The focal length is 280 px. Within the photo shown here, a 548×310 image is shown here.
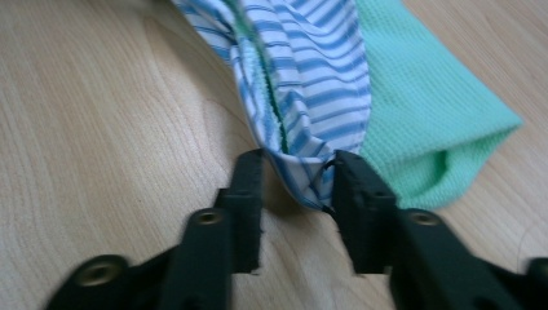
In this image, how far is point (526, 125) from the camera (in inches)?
6.98

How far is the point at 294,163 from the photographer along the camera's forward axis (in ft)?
0.290

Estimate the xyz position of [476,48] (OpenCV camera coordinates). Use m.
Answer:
(0.144, -0.075, 0.198)

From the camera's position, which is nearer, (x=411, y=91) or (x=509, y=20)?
(x=411, y=91)

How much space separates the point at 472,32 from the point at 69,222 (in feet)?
0.877

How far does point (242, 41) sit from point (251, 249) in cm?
7.5

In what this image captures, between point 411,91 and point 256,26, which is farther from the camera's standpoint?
point 411,91

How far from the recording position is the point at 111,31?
13.5 centimetres

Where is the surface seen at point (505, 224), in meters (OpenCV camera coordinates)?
(0.120, 0.036, 0.143)

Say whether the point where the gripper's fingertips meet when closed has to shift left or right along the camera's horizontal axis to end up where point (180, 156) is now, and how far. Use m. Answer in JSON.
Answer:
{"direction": "left", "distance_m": 0.048}

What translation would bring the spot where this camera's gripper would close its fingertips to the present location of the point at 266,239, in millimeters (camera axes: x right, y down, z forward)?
(-11, 28, 1)

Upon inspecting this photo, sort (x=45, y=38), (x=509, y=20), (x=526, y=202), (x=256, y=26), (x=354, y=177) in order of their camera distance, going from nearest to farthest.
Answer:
(x=354, y=177) < (x=256, y=26) < (x=45, y=38) < (x=526, y=202) < (x=509, y=20)

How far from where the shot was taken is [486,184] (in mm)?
151

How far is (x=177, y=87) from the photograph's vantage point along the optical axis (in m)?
0.131

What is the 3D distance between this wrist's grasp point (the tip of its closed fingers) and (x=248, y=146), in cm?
2.7

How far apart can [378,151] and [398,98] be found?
0.136 ft

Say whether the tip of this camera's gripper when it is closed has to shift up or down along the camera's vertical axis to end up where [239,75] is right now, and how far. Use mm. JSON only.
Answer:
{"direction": "up", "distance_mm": 35}

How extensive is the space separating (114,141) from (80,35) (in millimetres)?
58

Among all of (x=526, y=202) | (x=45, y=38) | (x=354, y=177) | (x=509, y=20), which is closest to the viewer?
(x=354, y=177)

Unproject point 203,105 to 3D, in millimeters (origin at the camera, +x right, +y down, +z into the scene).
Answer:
(-32, -23, 130)

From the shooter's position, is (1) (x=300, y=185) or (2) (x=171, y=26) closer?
(1) (x=300, y=185)

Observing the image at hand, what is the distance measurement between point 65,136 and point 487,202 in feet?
0.660

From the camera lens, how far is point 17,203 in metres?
0.098

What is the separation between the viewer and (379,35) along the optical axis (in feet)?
0.518

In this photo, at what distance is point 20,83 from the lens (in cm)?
11.5

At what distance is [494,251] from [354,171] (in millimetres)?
107

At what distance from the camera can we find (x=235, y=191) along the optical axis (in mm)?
71
